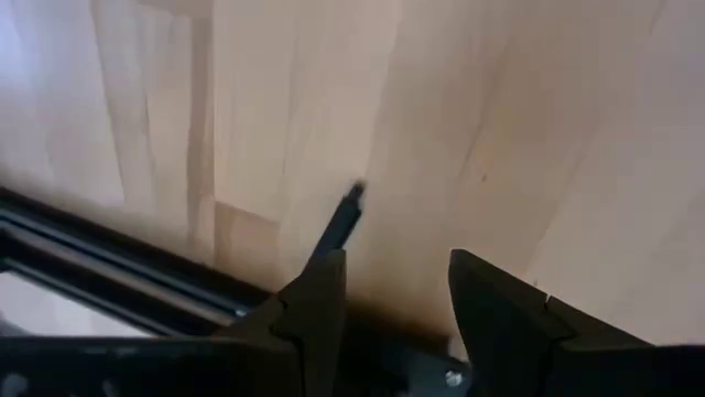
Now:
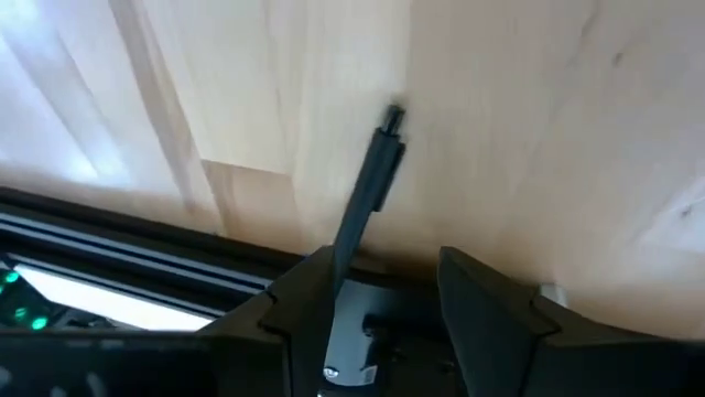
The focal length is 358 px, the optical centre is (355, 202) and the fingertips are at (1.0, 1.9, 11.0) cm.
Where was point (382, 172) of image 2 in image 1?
[343, 228]
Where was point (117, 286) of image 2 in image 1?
[101, 303]
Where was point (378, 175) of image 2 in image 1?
[340, 230]
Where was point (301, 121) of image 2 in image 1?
[295, 185]
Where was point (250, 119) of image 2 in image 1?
[261, 178]
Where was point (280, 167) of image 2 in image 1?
[274, 215]
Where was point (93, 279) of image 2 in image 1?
[79, 294]
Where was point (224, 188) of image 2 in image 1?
[224, 227]
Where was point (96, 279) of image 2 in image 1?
[82, 294]
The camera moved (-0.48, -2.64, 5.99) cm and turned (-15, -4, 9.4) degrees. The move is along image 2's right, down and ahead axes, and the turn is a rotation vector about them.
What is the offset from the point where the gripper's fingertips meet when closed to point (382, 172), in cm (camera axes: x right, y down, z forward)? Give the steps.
Same point in image 1: (343, 228)
Lens distortion: small
Corrected for the turn = (343, 228) rotated by (15, 4, -9.4) degrees = (365, 133)
Parallax in y = 133 − 172 = -39 px
Pixels from centre = 133 − 202 = -69 px
Depth = (focal length × move down − pixels from centre × move ahead) / parallax = (358 × (-2.64) − (-69) × 5.99) / (-39) = (-945.12 − (-413.31)) / (-39) = -531.81 / (-39) = 13.6 cm
Right of the camera = (x − centre x) × depth / focal length = (382 − 355) × 13.6 / 358 = 1.0 cm
Down from the camera = (y − centre y) × depth / focal length = (172 − 202) × 13.6 / 358 = -1.1 cm
From the fingertips = (right, down, depth) − fingertips = (1.0, -1.1, 13.6) − (1.0, 1.9, 11.0) = (0.0, -3.0, 2.6) cm
Between the fingers? no
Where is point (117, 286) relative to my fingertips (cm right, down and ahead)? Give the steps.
Same point in image 1: (101, 303)
Lens distortion: small
Corrected for the turn = (101, 303) rotated by (15, 4, -9.4) degrees = (159, 239)
Parallax in y = 239 − 286 = -47 px
Pixels from centre = 239 − 202 = 37 px
Depth = (focal length × move down − pixels from centre × move ahead) / parallax = (358 × (-2.64) − 37 × 5.99) / (-47) = (-945.12 − 221.63) / (-47) = -1166.75 / (-47) = 24.8 cm
Right of the camera ≈ -16.7 cm
Down from the camera ≈ 5.9 cm
From the fingertips = (right, down, depth) − fingertips = (-16.7, 5.9, 24.8) − (1.0, 1.9, 11.0) = (-17.7, 4.0, 13.8) cm
Between the fingers? no
